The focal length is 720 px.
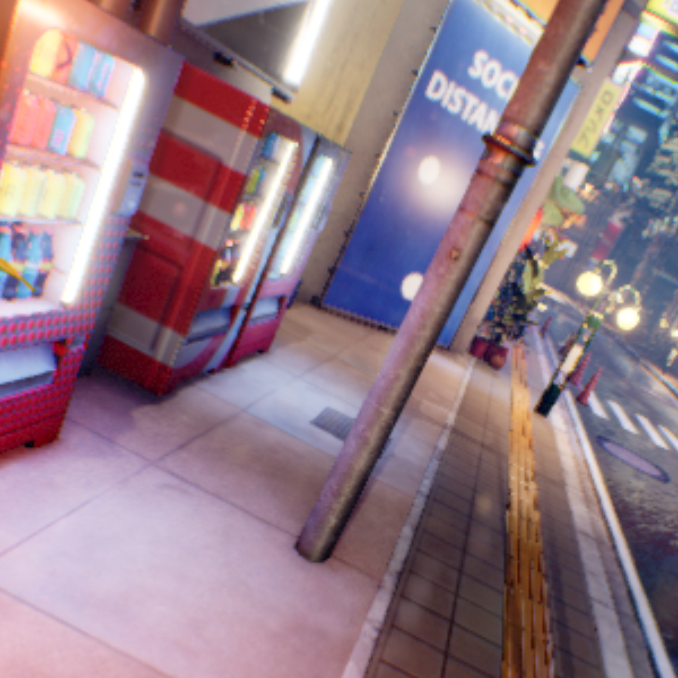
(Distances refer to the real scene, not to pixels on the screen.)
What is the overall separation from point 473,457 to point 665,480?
20.1 ft

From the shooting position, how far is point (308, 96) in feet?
33.2

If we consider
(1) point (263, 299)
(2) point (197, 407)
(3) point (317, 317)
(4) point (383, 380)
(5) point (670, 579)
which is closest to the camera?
(4) point (383, 380)

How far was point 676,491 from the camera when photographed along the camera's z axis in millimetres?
11135

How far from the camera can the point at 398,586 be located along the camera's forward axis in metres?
4.09

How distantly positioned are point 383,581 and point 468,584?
2.46 ft

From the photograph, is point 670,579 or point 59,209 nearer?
point 59,209

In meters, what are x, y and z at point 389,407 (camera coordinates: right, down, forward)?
(0.28, 0.38, 3.76)

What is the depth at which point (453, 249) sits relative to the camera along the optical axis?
359cm

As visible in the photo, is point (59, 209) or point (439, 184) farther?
point (439, 184)

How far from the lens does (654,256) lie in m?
52.9

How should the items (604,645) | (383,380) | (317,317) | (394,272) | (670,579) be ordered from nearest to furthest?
(383,380), (604,645), (670,579), (317,317), (394,272)

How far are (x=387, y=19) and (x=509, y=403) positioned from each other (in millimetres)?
5312

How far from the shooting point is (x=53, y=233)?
3583mm

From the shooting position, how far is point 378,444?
382cm

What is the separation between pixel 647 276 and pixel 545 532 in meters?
70.4

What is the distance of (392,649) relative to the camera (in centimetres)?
345

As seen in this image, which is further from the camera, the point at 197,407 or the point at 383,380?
the point at 197,407

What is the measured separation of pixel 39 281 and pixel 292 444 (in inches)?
95.1

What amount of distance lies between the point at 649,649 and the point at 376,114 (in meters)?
7.49

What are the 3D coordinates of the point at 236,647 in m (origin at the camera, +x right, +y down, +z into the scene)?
(-0.44, 1.35, 3.02)

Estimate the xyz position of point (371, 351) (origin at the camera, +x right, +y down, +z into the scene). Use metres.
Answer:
(0.47, 0.23, 9.79)

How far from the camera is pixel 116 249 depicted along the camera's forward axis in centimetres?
377
